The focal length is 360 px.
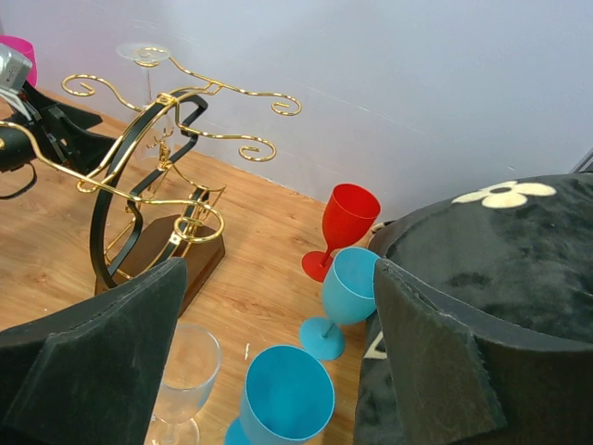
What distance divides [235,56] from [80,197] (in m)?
0.384

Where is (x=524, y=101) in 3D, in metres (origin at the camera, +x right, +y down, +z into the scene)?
(0.386, -0.198, 0.596)

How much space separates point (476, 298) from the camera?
1.206 ft

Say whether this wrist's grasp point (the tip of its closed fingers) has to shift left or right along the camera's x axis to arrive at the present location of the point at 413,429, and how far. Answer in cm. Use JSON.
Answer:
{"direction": "right", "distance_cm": 4.0}

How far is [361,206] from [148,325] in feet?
1.686

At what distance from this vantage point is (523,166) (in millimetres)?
658

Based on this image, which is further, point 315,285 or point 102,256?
point 315,285

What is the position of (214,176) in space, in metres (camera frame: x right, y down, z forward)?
(-0.172, -0.095, 0.783)

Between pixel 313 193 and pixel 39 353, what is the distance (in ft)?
2.507

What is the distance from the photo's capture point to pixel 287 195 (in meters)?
0.808

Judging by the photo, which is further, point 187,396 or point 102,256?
point 102,256

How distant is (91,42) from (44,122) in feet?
1.356

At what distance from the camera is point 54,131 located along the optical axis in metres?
0.437

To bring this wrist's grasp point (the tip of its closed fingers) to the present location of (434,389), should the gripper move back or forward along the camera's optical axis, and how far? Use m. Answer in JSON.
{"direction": "back", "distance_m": 0.062}

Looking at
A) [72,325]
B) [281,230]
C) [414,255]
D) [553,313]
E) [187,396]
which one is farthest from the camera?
[281,230]

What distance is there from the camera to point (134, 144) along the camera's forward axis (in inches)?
13.77

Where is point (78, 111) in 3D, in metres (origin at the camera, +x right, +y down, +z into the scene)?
(-0.323, -0.163, 0.536)

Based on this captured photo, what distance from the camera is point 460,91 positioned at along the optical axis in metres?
0.613

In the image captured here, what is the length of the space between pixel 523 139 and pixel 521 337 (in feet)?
2.258

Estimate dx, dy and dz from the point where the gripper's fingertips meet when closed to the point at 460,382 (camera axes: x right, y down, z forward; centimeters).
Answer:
(4.1, 1.4, -7.5)

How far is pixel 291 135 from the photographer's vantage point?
747mm

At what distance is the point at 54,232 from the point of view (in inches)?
22.27

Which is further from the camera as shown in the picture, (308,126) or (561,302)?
(308,126)

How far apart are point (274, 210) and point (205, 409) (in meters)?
0.409

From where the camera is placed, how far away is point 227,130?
77.9 centimetres

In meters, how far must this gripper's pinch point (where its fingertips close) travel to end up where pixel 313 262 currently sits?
0.529

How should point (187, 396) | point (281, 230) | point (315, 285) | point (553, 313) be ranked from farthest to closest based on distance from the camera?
point (281, 230) > point (315, 285) > point (553, 313) > point (187, 396)
